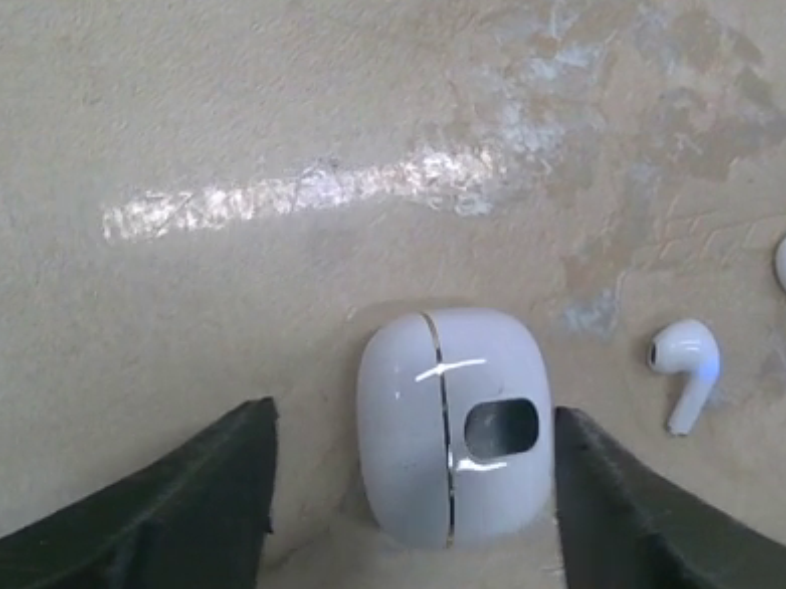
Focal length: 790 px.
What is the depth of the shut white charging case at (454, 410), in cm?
17.1
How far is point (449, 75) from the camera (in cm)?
19.8
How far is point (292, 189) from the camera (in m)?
0.18
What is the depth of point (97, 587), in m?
0.07
